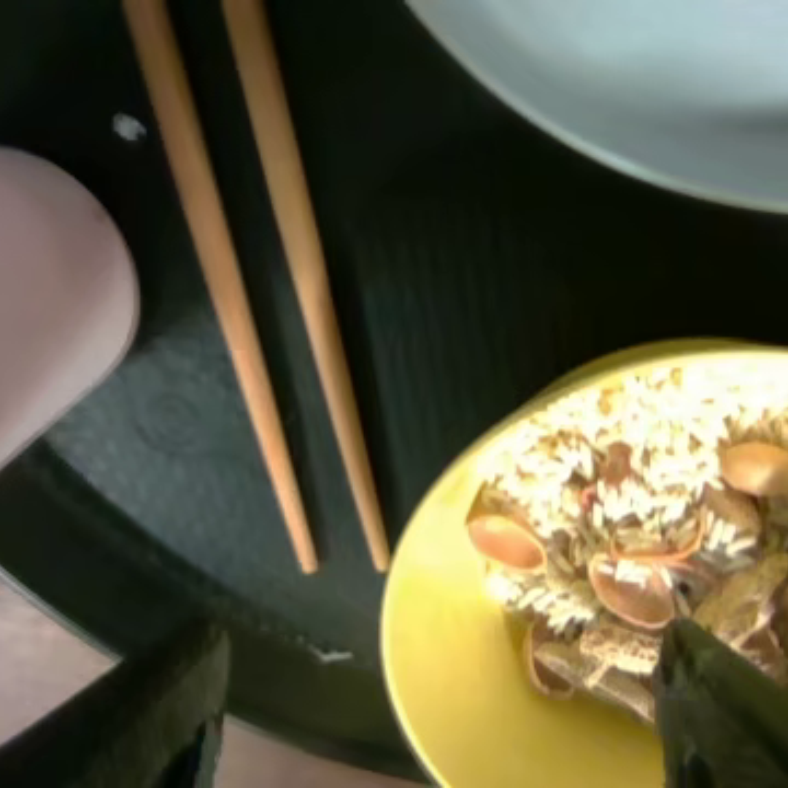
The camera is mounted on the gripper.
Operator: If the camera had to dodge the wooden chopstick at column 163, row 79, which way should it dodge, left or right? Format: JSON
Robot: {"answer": "right"}
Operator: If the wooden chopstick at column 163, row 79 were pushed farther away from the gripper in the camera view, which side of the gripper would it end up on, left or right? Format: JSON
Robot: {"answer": "left"}
